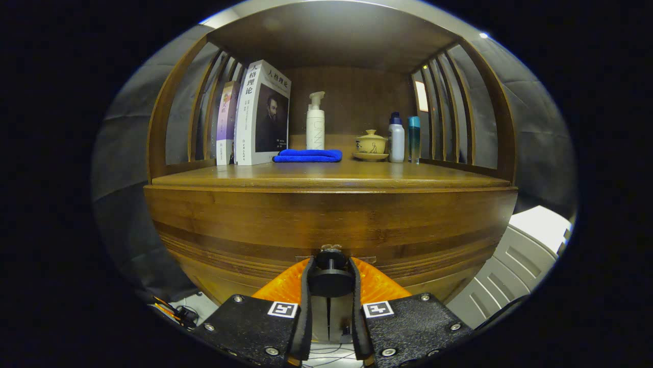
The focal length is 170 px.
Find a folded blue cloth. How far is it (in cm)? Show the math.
Position in the image: (307, 155)
Endpoints: (275, 156), (342, 155)
Apparent span = sqrt((342 - 275)**2 + (156 - 155)**2) = 67 px
Actual span ~ 13.8 cm
Distance = focal length * actual span / apparent span = 170 * 13.8 / 67 = 35.0 cm
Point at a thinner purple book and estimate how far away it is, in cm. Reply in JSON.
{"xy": [225, 122], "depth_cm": 28.5}
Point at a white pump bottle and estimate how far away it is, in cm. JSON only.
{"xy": [315, 122], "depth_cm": 35.4}
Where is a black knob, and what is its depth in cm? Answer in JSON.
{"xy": [330, 280], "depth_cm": 11.0}
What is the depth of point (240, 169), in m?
0.209
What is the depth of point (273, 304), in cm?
6.2
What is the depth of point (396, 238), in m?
0.144
